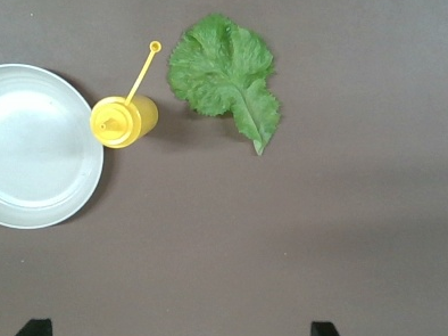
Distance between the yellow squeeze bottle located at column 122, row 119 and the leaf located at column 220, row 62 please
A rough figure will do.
~7 in
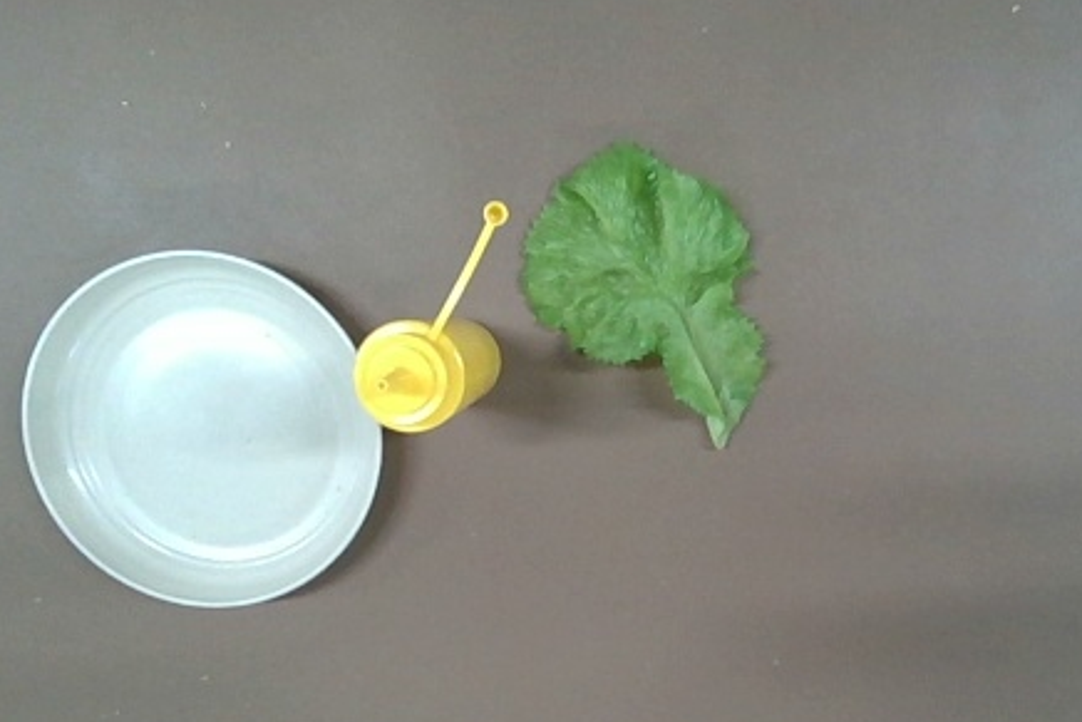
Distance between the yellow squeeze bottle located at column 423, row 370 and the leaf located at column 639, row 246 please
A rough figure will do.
~7 in
